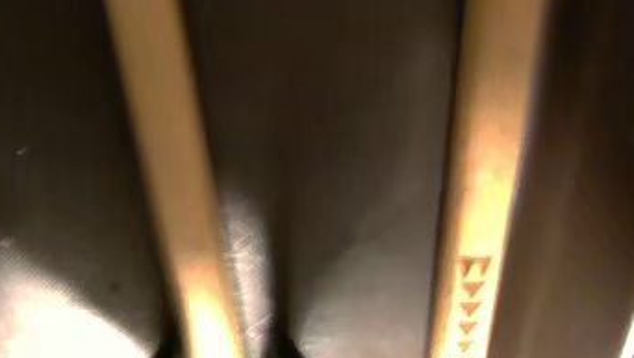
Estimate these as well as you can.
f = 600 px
Seen from the camera, the spot at pixel column 458, row 8 lies at a depth of 0.074 metres.
Seen from the camera, the spot at pixel column 371, row 17 lies at a depth of 0.073 metres.
Seen from the camera, the spot at pixel column 573, row 223 lies at a depth of 0.092 metres.
Seen from the camera, the spot at pixel column 267, row 301 lies at a depth of 0.090 metres.
